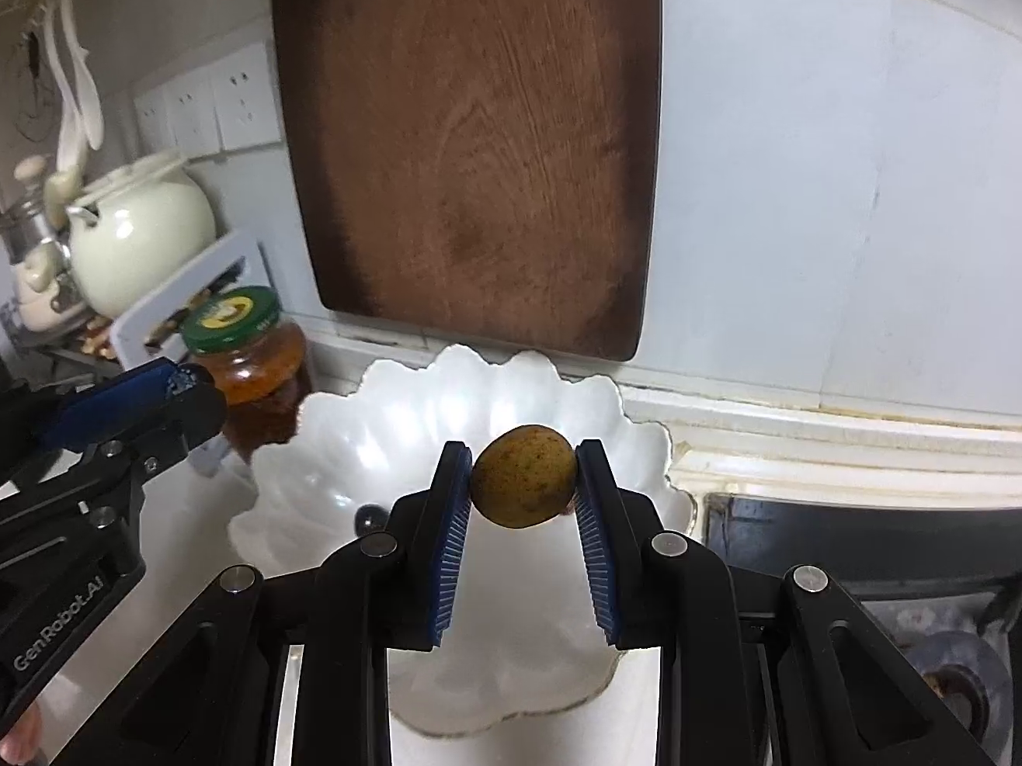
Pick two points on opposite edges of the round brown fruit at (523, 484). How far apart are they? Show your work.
True span ≈ 2.5 cm
Opposite edges: (523, 425), (523, 527)
Span in the image = 527 - 425 = 102 px
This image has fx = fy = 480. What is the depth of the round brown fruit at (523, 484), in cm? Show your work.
Distance from the camera = focal length * true span / span in the image = 480 * 2.5 / 102 = 11.8 cm
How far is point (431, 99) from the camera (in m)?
0.266
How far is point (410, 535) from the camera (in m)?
0.081
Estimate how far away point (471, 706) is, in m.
0.174
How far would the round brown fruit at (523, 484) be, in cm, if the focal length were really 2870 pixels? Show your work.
Distance from the camera = focal length * true span / span in the image = 2870 * 2.5 / 102 = 70.3 cm
